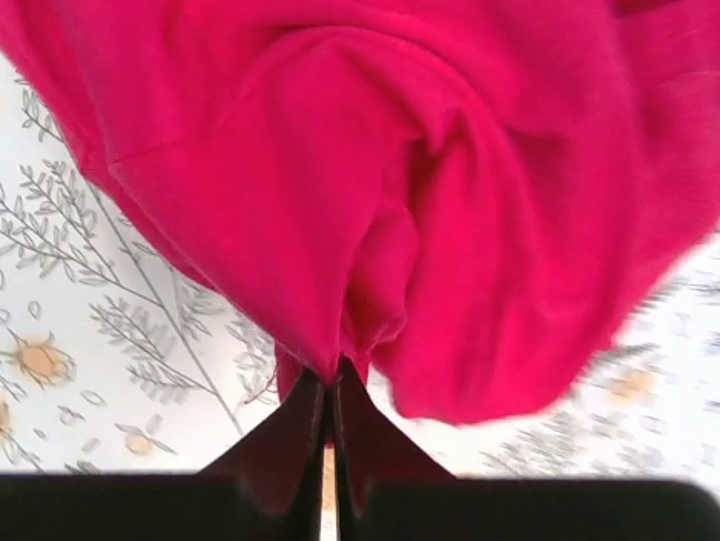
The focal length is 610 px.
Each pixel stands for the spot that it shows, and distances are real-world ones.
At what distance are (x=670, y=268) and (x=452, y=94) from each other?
100 mm

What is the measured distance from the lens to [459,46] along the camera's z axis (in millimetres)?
180

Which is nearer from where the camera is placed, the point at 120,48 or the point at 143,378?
the point at 120,48

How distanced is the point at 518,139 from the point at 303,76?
2.75 inches

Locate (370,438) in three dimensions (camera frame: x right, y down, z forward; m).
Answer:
(0.002, 0.026, 0.092)

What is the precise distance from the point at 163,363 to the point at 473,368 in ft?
0.366

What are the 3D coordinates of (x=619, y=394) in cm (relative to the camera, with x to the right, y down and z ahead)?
(10.2, 4.9, 24.0)

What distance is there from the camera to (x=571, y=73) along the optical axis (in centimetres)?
18.3

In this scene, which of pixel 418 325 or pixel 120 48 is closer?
pixel 120 48

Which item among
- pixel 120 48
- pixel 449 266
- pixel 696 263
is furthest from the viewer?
pixel 696 263

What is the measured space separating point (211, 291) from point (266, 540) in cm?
17.0

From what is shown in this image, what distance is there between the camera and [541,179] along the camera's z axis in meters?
0.197

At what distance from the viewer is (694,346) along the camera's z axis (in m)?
0.234

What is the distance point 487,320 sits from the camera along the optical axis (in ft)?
0.686

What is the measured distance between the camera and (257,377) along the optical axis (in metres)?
0.222

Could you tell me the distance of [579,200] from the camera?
0.654ft

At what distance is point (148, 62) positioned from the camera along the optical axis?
0.560 feet

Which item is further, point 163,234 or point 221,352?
point 221,352

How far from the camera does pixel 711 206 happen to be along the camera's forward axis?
0.206 m

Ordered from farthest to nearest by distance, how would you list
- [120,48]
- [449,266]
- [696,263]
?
[696,263]
[449,266]
[120,48]

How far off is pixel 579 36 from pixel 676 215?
71 millimetres

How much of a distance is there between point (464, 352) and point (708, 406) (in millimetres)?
113

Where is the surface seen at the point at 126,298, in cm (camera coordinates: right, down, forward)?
(-8.1, 1.0, 20.6)
